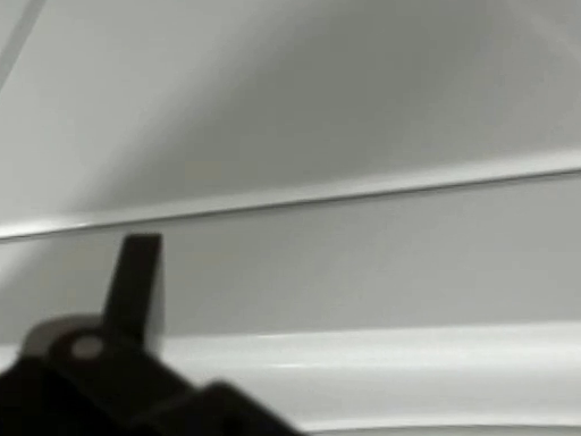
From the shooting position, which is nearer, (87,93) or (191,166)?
(191,166)

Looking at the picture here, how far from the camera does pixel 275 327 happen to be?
324mm

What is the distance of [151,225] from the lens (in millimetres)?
384

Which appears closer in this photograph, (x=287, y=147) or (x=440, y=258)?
(x=440, y=258)

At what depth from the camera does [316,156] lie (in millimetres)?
368

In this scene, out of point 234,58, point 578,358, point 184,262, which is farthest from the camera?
point 234,58

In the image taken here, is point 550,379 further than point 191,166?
No

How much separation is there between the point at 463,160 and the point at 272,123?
9.8 cm

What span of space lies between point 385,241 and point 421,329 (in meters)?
0.04

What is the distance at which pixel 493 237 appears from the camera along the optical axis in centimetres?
31.0

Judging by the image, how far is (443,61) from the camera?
1.225 feet

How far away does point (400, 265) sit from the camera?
1.047 feet

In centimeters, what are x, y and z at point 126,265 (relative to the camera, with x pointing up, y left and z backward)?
(-0.8, 2.8, -14.1)

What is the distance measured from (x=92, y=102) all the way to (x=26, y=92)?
0.06m

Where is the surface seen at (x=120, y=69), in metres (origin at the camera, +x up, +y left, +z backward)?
(0.086, 0.099, -0.475)

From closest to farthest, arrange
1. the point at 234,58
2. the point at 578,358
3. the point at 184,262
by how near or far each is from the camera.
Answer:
the point at 578,358 < the point at 184,262 < the point at 234,58

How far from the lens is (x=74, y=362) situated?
111mm

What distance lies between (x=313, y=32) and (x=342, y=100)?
0.06 metres

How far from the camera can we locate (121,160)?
16.50 inches

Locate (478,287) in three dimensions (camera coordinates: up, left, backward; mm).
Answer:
(-24, -65, -301)

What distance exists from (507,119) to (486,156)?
19 mm

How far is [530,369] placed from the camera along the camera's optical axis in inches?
11.46

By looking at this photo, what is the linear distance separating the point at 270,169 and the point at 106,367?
26.7cm
